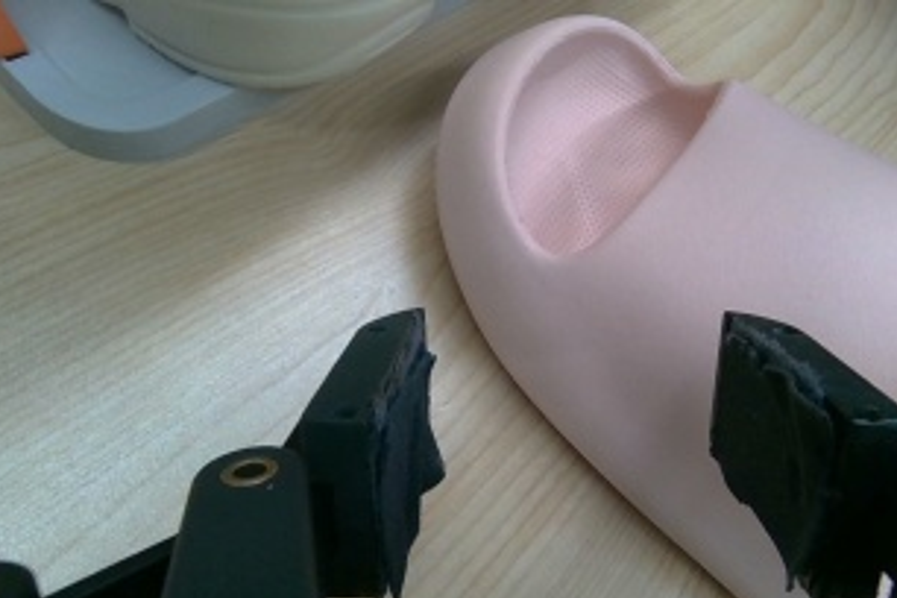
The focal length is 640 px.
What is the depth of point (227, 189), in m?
0.17
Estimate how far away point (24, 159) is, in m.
0.15
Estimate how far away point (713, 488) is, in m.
0.15
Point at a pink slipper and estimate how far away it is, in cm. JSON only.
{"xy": [655, 206], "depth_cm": 15.3}
